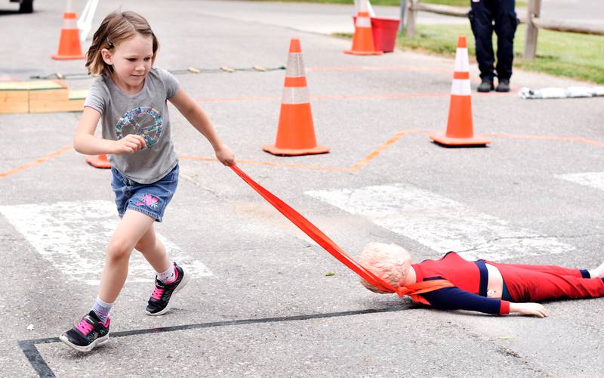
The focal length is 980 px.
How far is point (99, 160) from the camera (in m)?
7.684
